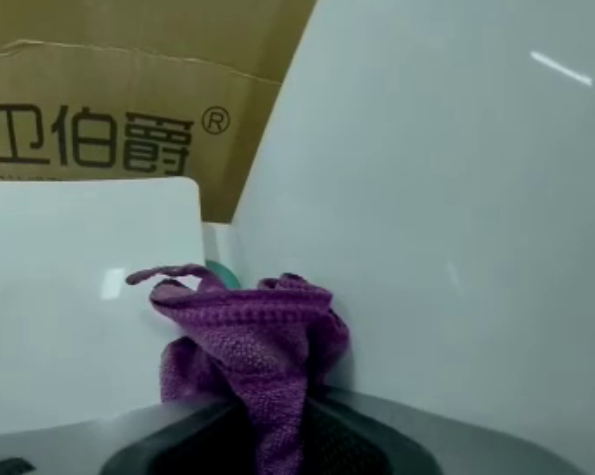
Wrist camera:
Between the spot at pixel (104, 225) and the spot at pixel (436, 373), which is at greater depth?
The spot at pixel (104, 225)
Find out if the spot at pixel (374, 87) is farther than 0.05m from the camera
Yes
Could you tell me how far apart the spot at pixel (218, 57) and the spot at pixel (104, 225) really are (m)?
0.210m
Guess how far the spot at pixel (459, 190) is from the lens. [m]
0.067m
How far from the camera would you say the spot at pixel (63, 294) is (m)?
0.141m
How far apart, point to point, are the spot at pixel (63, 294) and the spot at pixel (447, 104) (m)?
0.236m
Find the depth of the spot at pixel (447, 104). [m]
0.070m
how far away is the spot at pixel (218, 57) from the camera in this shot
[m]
0.246m
